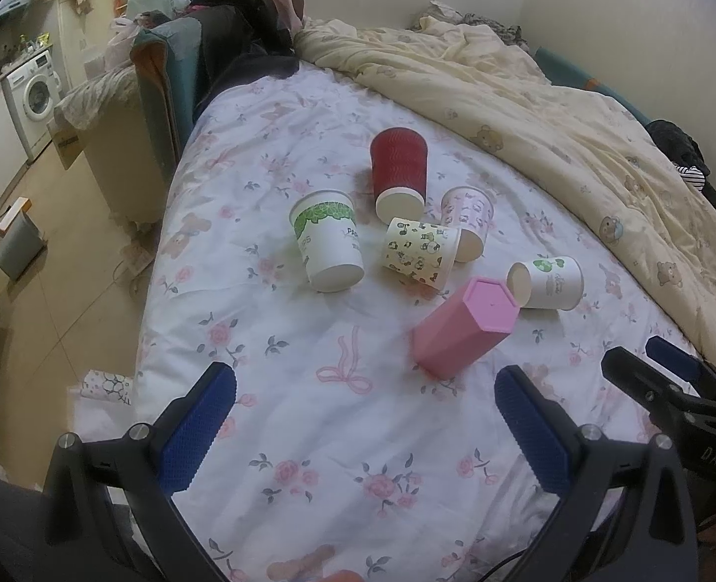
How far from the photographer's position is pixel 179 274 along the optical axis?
10.59 inches

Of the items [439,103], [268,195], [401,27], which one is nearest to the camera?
[268,195]

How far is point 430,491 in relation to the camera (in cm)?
20.8

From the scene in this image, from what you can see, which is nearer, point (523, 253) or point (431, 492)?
point (431, 492)

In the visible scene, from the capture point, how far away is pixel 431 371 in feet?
0.904

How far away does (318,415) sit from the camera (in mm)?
236

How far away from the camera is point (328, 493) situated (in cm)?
19.6

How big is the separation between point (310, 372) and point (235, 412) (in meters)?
0.075

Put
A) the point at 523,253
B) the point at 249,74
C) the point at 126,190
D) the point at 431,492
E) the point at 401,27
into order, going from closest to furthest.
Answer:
the point at 431,492 < the point at 523,253 < the point at 249,74 < the point at 126,190 < the point at 401,27

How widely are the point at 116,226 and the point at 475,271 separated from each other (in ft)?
3.965

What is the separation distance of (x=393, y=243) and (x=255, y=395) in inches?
7.54

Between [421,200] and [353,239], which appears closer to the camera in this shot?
[353,239]

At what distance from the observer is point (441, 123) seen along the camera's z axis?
0.556 metres

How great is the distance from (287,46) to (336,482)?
117.5 cm

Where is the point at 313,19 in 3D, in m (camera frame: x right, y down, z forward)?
(-0.208, -1.198, 0.945)

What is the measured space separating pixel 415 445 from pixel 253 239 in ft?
0.860

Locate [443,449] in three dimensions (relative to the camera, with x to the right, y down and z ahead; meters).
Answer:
(0.073, 0.138, 0.233)

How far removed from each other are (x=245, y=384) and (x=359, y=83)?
29.48 inches

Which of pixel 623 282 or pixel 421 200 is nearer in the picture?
pixel 421 200

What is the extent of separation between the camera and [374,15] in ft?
3.386

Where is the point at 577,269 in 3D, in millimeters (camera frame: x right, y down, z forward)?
(264, -23, 299)

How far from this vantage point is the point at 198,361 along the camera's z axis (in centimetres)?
23.4

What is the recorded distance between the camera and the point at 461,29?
93.8cm
